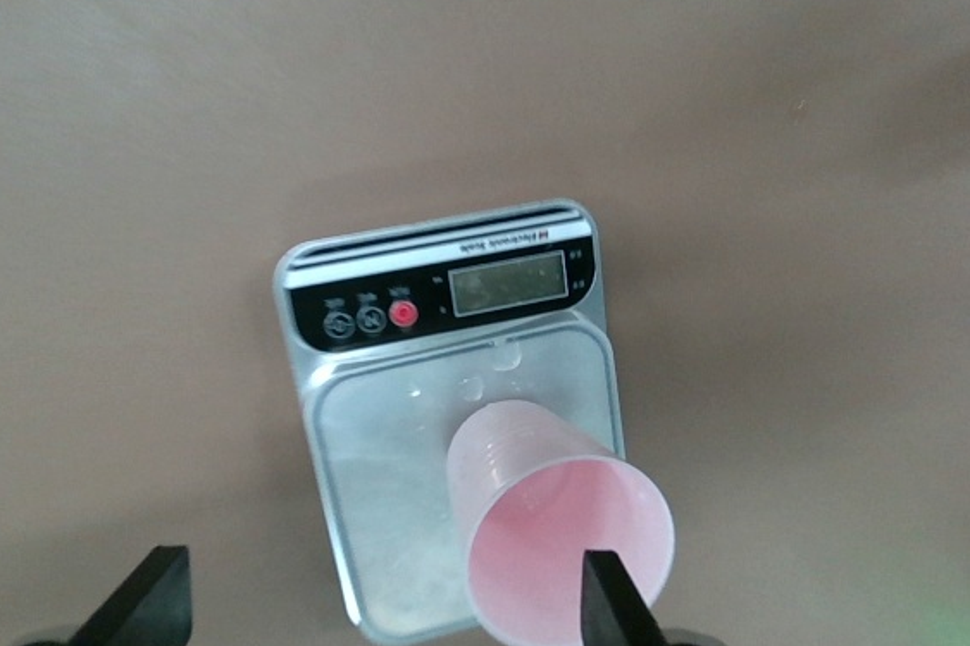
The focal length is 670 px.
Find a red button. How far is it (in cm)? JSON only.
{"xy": [404, 312], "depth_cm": 30.5}
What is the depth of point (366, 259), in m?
0.297
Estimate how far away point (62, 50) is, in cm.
27.3
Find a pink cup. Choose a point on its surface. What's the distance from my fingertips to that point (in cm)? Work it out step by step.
Where the fingertips would meet: pixel (389, 564), depth ≈ 16.4 cm
Pink cup: pixel (541, 495), depth ≈ 30.9 cm
Forward = object depth − fingertip depth = 30.9 − 16.4 = 14.5 cm
Right of the fingertips ≈ 6.2 cm
Down from the fingertips ≈ 2.3 cm
Distance = √(forward² + right² + down²) = √(14.5² + 6.2² + 2.3²) = 15.9 cm
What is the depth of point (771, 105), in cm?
33.3
